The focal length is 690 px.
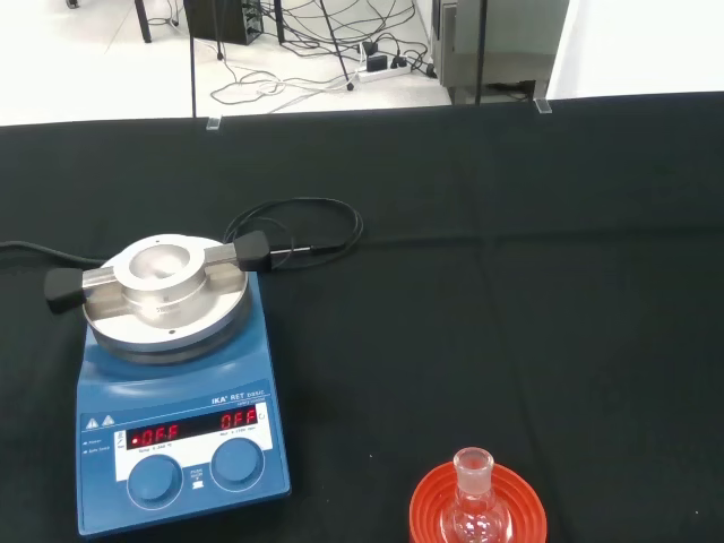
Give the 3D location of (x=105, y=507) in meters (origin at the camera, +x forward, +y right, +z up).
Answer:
(0.517, -0.192, -0.174)

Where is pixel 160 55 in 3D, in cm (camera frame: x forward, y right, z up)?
(287.1, -84.6, 89.5)

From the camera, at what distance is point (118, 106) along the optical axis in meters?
2.529

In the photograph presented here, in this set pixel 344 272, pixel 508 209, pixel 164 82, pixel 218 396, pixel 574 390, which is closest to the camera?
pixel 218 396

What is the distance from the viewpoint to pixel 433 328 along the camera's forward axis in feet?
2.280

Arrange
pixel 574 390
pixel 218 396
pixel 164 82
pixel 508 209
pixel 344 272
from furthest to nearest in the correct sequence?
pixel 164 82
pixel 508 209
pixel 344 272
pixel 574 390
pixel 218 396

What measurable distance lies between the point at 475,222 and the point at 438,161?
144 millimetres

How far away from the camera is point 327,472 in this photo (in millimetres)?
571

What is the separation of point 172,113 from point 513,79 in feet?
3.938

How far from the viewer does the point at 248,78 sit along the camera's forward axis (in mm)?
2703

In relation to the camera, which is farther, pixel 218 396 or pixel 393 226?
pixel 393 226

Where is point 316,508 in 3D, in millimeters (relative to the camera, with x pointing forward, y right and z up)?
(546, -39, -186)

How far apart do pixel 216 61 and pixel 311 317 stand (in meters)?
2.362

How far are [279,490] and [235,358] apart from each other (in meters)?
0.121

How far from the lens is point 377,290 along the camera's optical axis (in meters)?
0.740

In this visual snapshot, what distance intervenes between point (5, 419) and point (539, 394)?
1.566 ft

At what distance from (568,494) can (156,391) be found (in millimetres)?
342

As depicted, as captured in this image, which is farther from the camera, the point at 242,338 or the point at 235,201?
the point at 235,201

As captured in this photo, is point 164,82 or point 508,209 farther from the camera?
point 164,82

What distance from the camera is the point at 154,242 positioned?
62.4 centimetres

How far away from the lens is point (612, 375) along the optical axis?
2.119ft

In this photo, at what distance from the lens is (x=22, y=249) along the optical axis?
80.3 centimetres

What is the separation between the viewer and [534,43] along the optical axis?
89.33 inches
